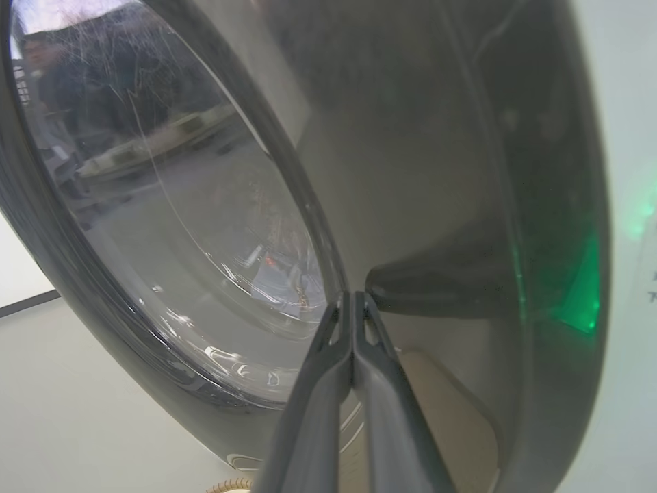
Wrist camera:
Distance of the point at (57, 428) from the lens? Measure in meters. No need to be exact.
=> 0.71 m.
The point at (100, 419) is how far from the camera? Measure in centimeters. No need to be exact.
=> 71 cm.
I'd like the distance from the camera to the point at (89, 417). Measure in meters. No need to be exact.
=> 0.71 m.
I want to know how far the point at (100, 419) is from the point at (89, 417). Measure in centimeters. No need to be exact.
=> 3 cm.
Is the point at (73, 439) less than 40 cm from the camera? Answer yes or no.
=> No.
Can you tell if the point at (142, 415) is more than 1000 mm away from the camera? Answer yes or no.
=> No.
